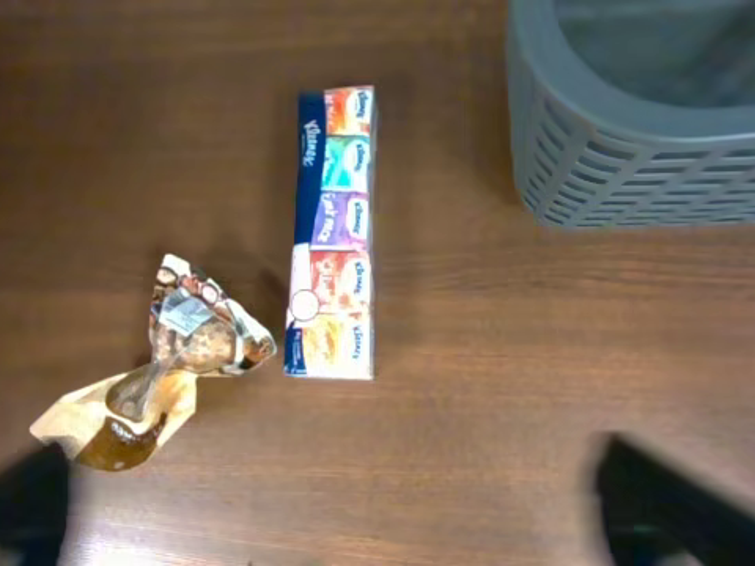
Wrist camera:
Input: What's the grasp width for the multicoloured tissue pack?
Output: Measured across, the multicoloured tissue pack comes to 6.6cm.
